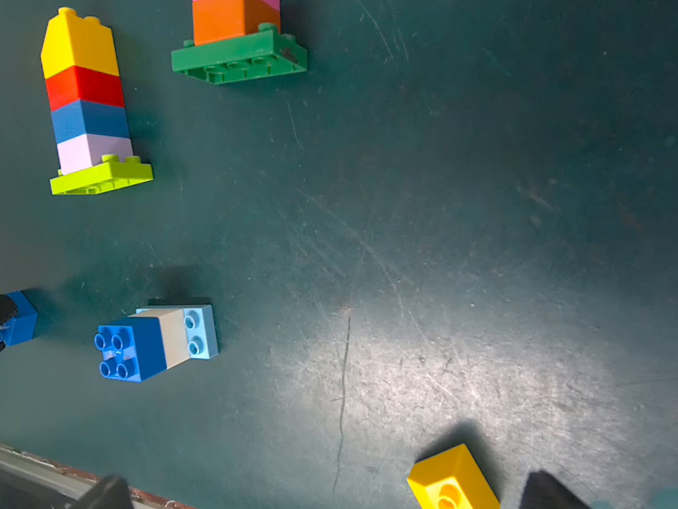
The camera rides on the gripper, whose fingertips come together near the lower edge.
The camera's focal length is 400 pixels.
Prompt: What direction, left or right, puts the gripper in line with the yellow sloped plastic brick?
Response: right

Prompt: In gripper-forward terms, how far away is the yellow sloped plastic brick from the tips?
Response: 53 millimeters

